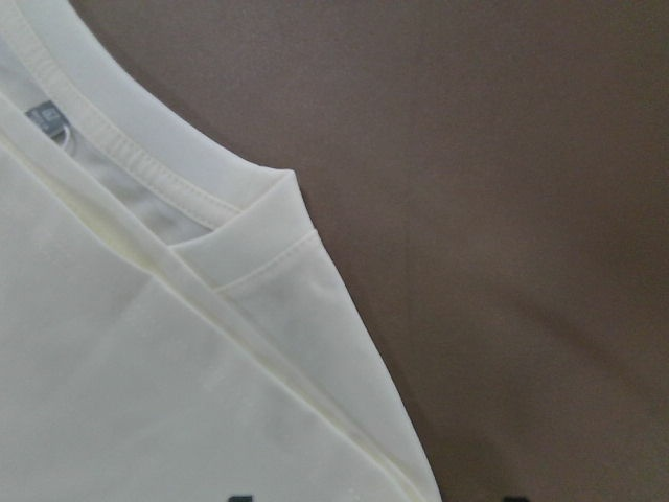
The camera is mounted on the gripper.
The surface at column 231, row 149 appears at a camera distance of 177 mm.
The surface at column 479, row 139 lies at roughly 169 mm from the camera.
As far as I can tell, the surface at column 143, row 180 is 179 mm from the camera.
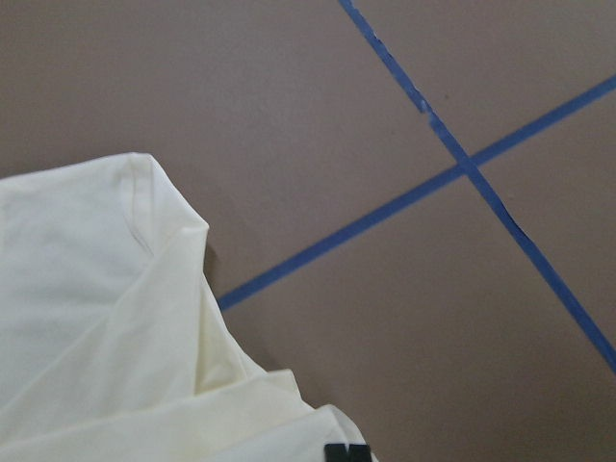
The surface at column 87, row 156 appears at a camera distance of 355 mm.
The surface at column 299, row 30 lies at roughly 387 mm from the camera.
As far as I can tell, the surface at column 545, row 67 is 366 mm from the camera.
